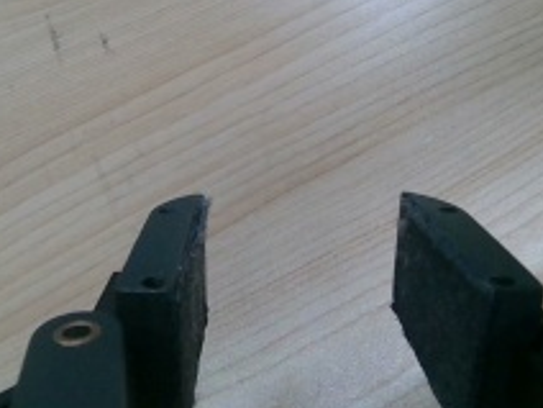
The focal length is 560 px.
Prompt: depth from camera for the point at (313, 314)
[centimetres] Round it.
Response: ~16 centimetres

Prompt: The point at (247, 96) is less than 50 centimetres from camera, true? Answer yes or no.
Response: Yes

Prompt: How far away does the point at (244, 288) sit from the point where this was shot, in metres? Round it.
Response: ~0.17 metres

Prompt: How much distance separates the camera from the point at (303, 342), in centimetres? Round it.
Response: ~16 centimetres

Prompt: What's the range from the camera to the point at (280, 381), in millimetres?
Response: ~151 millimetres

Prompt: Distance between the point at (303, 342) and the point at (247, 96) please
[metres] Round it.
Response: ~0.10 metres

